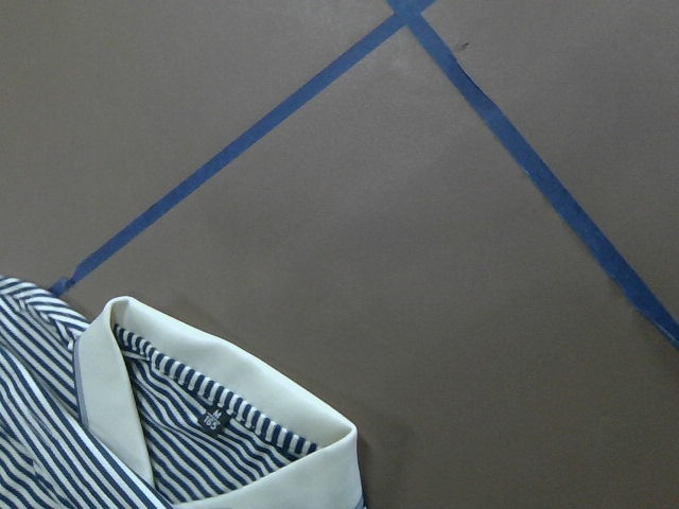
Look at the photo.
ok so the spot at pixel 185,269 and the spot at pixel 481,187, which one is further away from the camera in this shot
the spot at pixel 185,269
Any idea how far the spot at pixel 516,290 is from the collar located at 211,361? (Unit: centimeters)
~16.2 cm
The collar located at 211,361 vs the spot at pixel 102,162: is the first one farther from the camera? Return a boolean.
false
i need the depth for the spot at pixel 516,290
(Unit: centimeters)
~23.6 cm
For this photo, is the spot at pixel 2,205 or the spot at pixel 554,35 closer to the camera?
the spot at pixel 554,35
